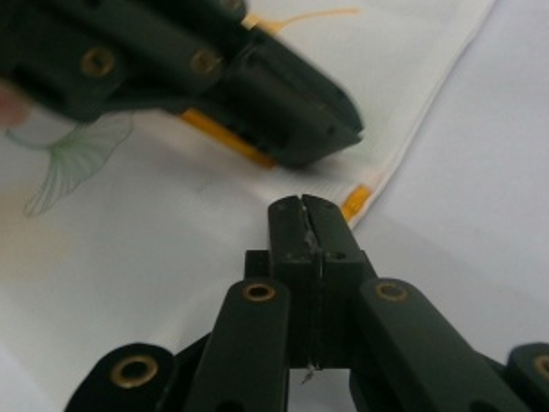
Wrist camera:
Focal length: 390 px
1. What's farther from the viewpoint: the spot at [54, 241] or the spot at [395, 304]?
the spot at [54, 241]
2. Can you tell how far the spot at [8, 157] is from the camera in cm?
15.7 cm
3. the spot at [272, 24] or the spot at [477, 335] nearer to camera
the spot at [477, 335]
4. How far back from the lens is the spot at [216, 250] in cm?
12.0 cm
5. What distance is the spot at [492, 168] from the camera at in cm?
11.5 cm
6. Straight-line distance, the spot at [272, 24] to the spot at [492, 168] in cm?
9.5 cm
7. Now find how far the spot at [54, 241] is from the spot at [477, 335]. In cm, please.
13.5 cm
